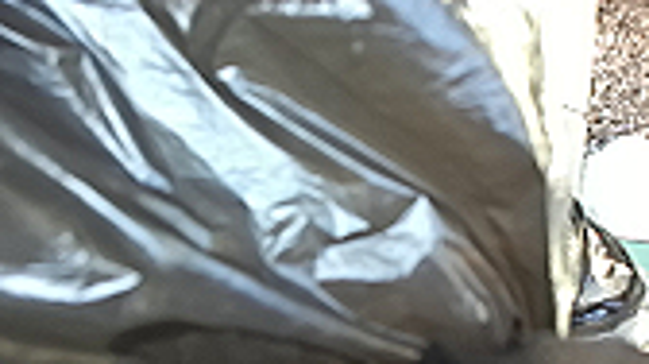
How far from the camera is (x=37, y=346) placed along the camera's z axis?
11.3 cm

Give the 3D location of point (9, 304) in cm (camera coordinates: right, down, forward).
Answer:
(-10.1, 3.9, 11.2)

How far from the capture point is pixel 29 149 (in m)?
0.122

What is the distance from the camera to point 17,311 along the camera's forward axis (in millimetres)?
114

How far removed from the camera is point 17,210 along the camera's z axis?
4.60 inches

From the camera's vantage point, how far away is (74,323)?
11.7 centimetres

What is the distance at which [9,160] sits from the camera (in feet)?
0.387

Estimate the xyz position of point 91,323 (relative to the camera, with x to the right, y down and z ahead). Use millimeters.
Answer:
(-79, 48, 119)

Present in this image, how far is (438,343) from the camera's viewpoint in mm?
147

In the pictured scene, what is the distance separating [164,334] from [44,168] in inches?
2.83

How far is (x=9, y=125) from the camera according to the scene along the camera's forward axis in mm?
120

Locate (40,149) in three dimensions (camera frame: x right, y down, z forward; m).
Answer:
(-0.100, -0.012, 0.123)

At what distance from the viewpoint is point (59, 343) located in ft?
0.377
